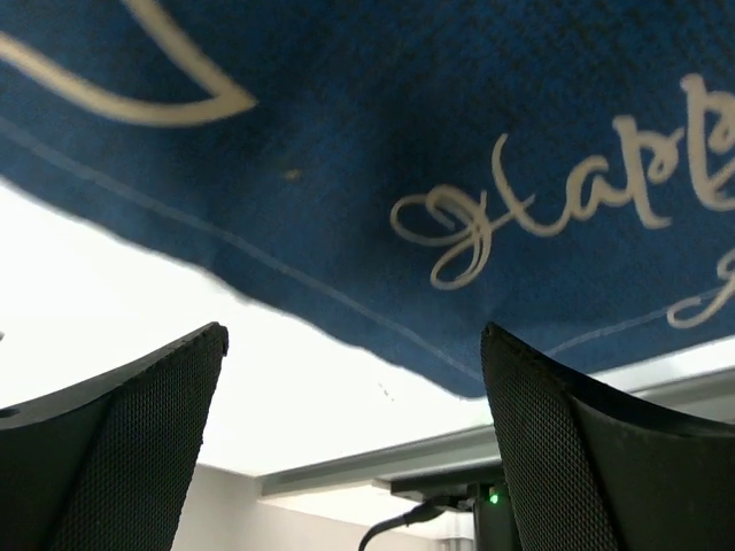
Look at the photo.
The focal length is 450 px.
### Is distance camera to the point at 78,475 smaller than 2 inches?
Nope.

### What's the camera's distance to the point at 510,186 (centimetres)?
10.1 centimetres.

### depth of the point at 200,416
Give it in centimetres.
13.0 centimetres.

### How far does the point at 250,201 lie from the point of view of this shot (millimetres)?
111 millimetres.

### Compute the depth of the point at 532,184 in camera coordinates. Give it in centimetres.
9.9 centimetres.

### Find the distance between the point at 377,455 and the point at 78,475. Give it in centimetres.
26.2 centimetres.

